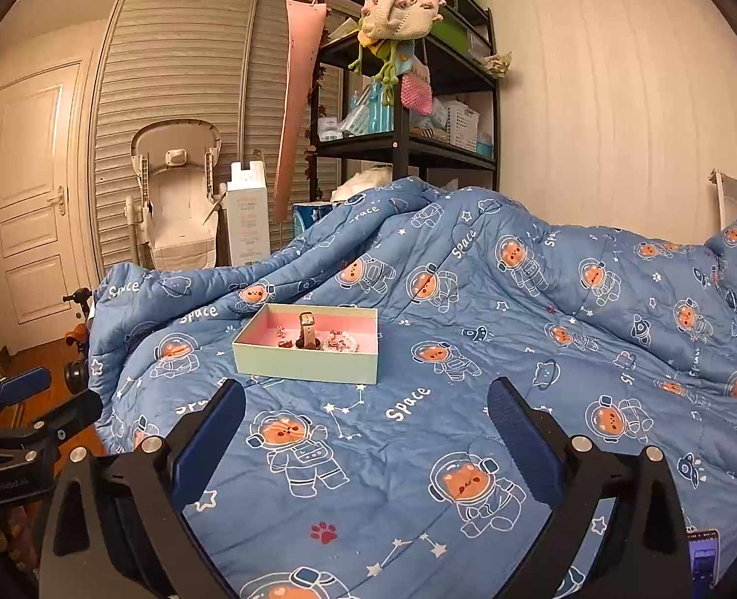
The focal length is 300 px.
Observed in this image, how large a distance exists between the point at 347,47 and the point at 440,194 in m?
0.704

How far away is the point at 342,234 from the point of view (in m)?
0.632

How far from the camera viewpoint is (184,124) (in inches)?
44.37

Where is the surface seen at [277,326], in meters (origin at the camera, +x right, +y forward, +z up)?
(-0.167, 0.536, -0.050)

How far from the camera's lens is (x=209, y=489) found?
0.210 metres

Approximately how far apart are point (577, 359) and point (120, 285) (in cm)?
78.4

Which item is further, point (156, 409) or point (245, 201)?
point (245, 201)

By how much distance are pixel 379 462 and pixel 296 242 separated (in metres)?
0.563

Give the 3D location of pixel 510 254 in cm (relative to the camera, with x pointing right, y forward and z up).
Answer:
(29.0, 56.5, 9.0)

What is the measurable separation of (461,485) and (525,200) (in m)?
1.452

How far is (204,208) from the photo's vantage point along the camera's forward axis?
1.343 m

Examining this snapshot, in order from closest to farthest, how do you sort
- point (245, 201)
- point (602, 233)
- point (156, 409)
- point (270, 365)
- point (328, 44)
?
1. point (156, 409)
2. point (270, 365)
3. point (602, 233)
4. point (245, 201)
5. point (328, 44)

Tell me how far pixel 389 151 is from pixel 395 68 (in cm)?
31.0

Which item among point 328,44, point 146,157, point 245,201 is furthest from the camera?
point 146,157

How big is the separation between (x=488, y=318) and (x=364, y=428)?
1.157 feet

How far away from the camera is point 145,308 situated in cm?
41.3

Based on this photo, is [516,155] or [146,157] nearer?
[146,157]

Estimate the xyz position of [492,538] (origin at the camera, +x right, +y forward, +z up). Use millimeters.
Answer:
(104, 179, -201)

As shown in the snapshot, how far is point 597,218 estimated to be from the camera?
1.060 m

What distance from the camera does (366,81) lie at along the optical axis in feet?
5.899

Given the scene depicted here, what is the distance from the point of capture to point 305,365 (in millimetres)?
390

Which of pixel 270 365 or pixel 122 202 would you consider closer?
pixel 270 365

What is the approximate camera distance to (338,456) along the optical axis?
0.905 feet
